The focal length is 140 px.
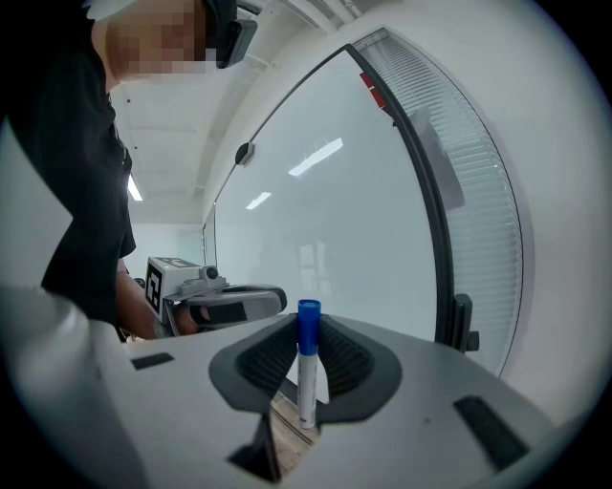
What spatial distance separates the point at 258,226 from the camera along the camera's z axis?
45.1cm

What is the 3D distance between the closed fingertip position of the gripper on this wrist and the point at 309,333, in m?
0.02

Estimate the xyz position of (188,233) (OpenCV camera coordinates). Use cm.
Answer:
(-369.4, -29.1, 371.8)

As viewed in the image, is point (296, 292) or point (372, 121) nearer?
point (372, 121)

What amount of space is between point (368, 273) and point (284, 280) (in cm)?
21.8

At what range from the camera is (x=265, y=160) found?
1.383 ft

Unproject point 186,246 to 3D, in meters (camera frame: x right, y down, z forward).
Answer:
(-3.668, 0.121, 3.613)

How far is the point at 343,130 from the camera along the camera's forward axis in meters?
0.22

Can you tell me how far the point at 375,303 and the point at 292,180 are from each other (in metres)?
0.31

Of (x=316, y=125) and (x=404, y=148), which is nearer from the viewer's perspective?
(x=404, y=148)

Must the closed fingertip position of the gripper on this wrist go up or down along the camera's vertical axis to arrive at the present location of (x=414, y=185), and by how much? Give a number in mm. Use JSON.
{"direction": "up", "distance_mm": 127}

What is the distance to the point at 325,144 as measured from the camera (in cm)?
25.5

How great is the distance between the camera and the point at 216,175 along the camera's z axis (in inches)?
91.24

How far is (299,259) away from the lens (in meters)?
0.32

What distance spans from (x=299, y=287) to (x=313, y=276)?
0.05m

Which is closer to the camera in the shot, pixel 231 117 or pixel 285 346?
pixel 285 346

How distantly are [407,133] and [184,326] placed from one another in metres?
0.39

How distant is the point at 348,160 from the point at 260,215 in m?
0.31

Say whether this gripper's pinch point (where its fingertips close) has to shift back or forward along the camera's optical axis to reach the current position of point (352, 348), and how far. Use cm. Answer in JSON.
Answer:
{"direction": "back", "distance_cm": 4.1}

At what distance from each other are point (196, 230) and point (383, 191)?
5207mm

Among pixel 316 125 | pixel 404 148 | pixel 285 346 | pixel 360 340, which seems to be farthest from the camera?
pixel 316 125

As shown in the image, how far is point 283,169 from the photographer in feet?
1.16

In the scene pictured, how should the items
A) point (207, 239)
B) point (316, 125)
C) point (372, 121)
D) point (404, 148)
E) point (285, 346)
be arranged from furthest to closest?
point (207, 239)
point (316, 125)
point (372, 121)
point (404, 148)
point (285, 346)

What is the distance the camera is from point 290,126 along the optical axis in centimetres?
33.3

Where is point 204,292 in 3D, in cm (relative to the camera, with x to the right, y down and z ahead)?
(-12.9, 6.2, 15.1)

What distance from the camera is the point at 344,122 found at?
0.22 metres

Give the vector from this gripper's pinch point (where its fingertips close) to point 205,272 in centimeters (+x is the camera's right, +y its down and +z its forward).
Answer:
(-12.9, -1.4, 5.9)
